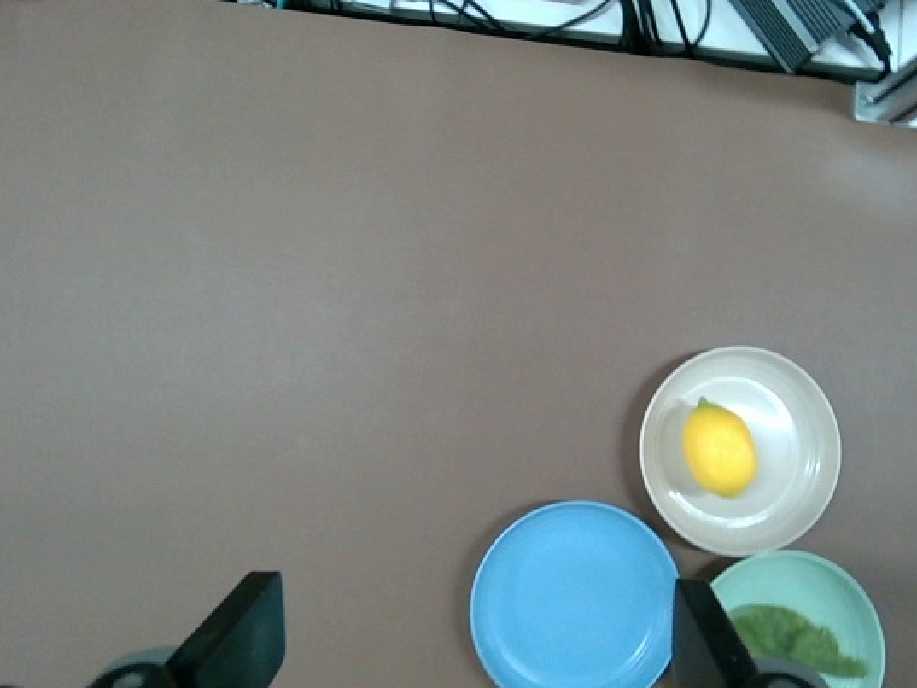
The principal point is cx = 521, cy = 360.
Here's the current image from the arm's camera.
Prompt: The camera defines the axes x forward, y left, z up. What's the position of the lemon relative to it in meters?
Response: (0.582, -0.175, -0.080)

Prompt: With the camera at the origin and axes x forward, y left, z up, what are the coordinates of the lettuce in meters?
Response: (0.632, -0.267, -0.270)

